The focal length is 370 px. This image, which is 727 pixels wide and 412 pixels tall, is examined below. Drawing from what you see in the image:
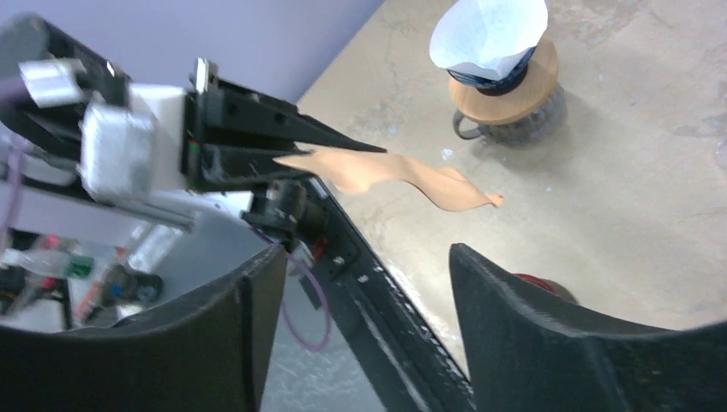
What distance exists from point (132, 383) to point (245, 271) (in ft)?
0.18

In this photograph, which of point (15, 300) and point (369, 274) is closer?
point (369, 274)

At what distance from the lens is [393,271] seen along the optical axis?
542 mm

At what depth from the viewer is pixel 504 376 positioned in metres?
0.09

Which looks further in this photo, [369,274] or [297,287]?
[297,287]

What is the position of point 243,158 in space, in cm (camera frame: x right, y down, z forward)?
(-7.7, -3.2, 22.4)

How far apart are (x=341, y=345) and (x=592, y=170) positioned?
408 millimetres

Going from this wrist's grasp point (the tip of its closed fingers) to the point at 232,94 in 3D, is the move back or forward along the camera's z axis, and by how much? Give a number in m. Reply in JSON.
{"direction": "forward", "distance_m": 0.064}

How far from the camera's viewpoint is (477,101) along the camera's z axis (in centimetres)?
42.4

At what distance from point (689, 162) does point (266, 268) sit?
472 millimetres

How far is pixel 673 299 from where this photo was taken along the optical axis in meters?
0.37

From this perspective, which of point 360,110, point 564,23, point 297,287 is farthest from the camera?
point 360,110

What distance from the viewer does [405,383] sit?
48.2cm

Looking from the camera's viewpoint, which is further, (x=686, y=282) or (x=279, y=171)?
(x=686, y=282)

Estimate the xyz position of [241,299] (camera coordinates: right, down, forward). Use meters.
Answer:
(-0.033, 0.023, 0.096)

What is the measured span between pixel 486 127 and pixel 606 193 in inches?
6.38

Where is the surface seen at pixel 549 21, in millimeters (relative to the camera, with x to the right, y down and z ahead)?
(253, -268, 520)

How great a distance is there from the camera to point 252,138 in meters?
0.23

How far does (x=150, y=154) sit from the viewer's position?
0.17 m

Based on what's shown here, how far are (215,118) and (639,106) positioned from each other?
46.7 cm

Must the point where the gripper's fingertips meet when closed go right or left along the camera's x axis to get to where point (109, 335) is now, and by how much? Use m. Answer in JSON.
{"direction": "left", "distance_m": 0.035}

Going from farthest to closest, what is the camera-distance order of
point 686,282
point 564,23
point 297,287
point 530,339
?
1. point 297,287
2. point 564,23
3. point 686,282
4. point 530,339

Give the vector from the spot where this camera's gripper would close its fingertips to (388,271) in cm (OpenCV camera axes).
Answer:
(2.8, 7.2, 39.7)

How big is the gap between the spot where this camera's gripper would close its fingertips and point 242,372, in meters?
0.07

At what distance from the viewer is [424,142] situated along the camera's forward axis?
0.57 meters

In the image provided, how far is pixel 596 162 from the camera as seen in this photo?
441 mm

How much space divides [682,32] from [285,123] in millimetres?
487
